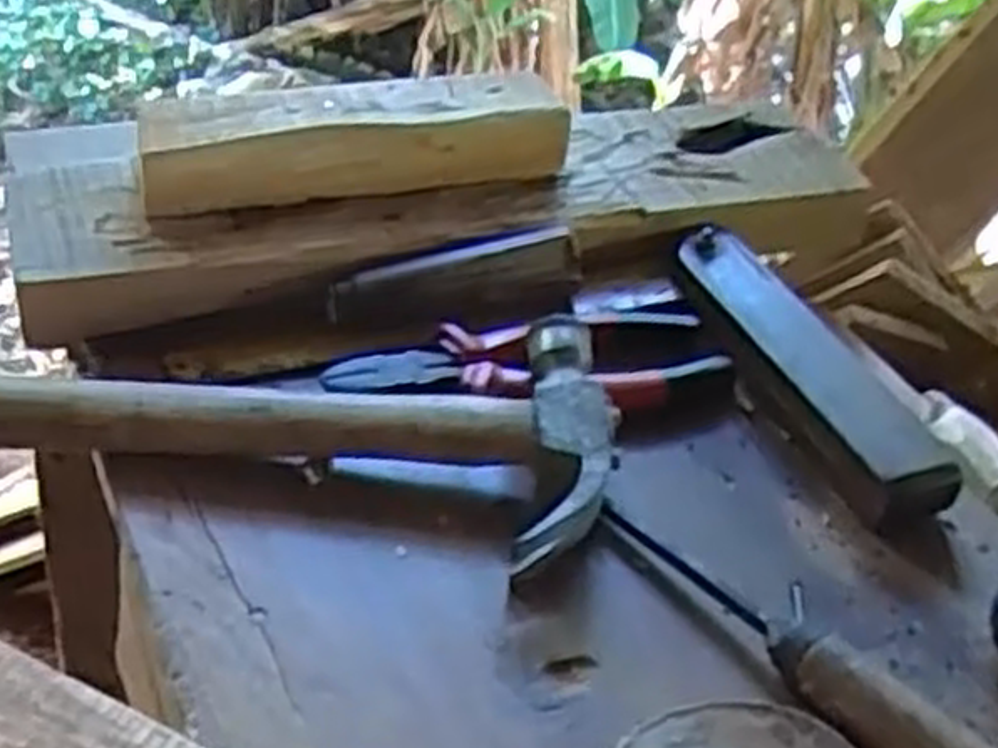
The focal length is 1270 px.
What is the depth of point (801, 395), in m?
0.564
